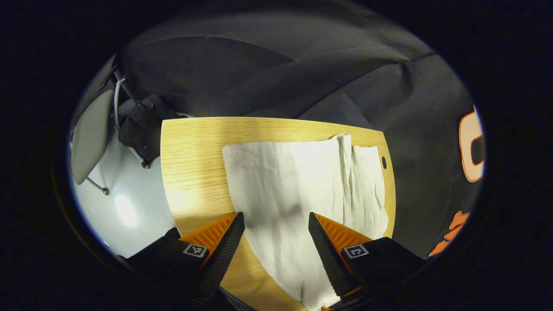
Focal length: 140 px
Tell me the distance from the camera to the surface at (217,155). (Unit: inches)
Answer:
The estimated depth of the surface at (217,155) from the camera is 6.1 inches.
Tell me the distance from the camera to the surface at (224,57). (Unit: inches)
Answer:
The estimated depth of the surface at (224,57) from the camera is 14.4 inches.
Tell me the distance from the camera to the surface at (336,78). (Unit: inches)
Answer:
The estimated depth of the surface at (336,78) from the camera is 17.8 inches.
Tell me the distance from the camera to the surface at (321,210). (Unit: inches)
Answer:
The estimated depth of the surface at (321,210) from the camera is 8.2 inches.
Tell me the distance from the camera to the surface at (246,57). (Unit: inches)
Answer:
The estimated depth of the surface at (246,57) from the camera is 14.9 inches.
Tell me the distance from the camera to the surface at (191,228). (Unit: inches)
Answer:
The estimated depth of the surface at (191,228) from the camera is 4.6 inches.
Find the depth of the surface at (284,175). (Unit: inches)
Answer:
The depth of the surface at (284,175) is 7.5 inches.
